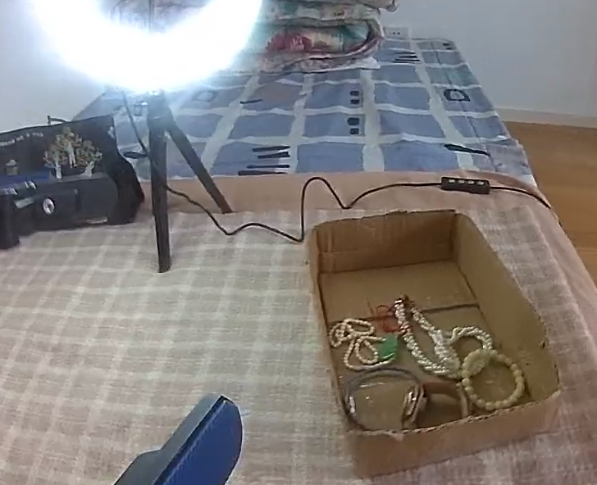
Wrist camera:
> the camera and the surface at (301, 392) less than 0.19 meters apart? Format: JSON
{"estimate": false}
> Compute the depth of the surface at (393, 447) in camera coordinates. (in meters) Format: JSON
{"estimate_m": 0.322}
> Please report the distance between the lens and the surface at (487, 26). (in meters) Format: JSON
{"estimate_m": 1.551}
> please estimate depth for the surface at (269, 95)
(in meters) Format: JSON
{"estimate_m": 1.112}
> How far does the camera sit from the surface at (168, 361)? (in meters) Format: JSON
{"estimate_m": 0.465}
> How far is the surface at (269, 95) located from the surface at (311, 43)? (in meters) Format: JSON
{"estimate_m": 0.217}
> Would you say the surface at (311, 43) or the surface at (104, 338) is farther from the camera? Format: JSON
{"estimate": "surface at (311, 43)"}
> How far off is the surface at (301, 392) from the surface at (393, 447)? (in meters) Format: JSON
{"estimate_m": 0.118}
